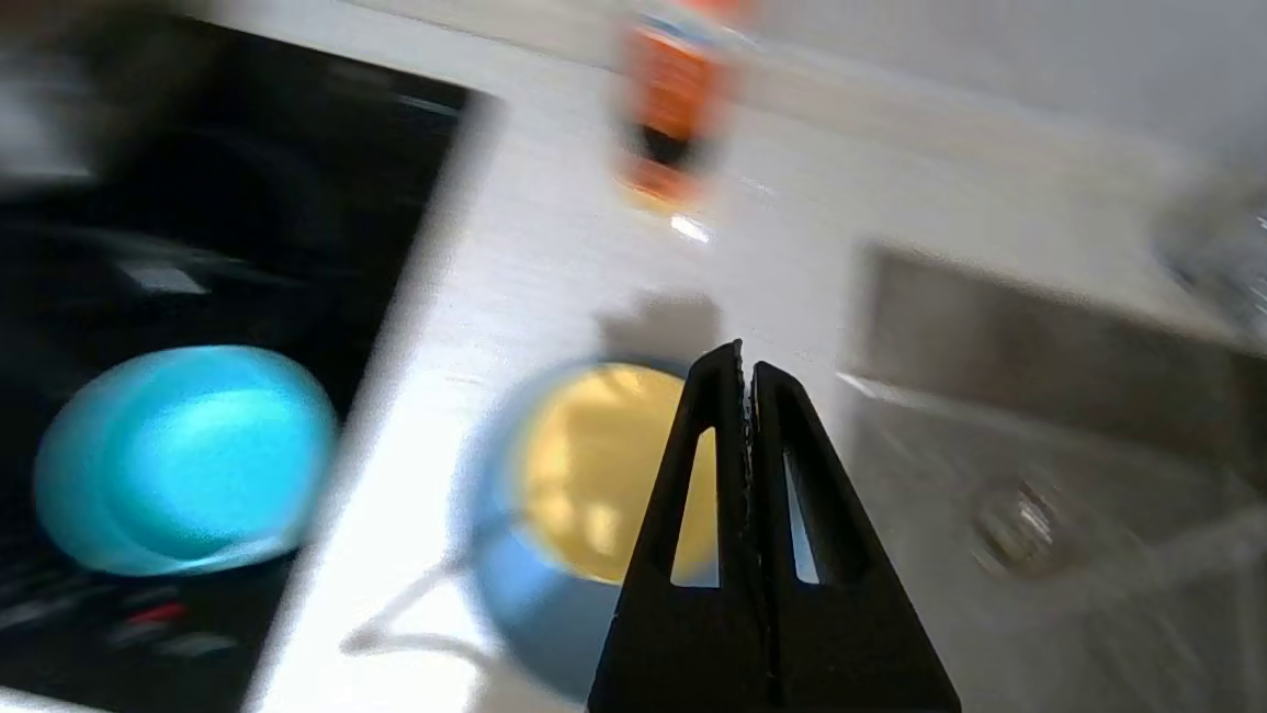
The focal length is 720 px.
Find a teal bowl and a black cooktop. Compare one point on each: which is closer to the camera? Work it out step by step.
Teal bowl: pixel (188, 445), depth ≈ 39.7 cm
Black cooktop: pixel (241, 239), depth ≈ 44.5 cm
Comparison: 39.7 < 44.5
Answer: teal bowl
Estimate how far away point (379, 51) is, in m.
0.501
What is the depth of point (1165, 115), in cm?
50.2
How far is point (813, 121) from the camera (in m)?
0.535
